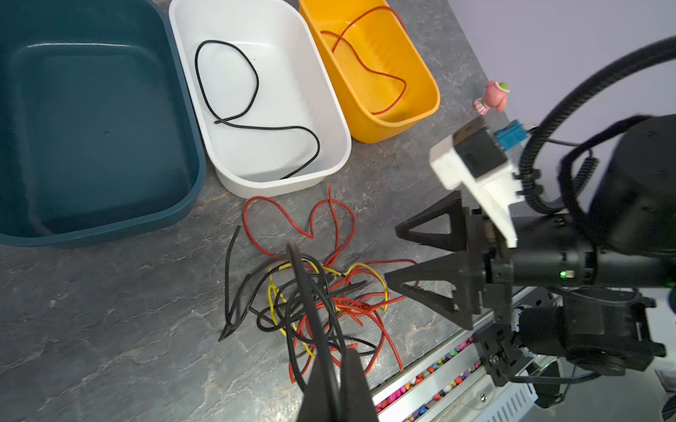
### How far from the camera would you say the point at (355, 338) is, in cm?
Somewhere near 32 centimetres.

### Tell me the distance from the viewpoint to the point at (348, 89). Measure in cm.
36 centimetres.

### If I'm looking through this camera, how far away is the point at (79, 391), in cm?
22 centimetres, roughly.

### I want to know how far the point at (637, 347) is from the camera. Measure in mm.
Somewhere near 287 millimetres.

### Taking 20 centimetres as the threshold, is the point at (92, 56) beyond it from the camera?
Yes.

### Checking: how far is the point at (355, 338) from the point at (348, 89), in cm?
Close to 29 centimetres.

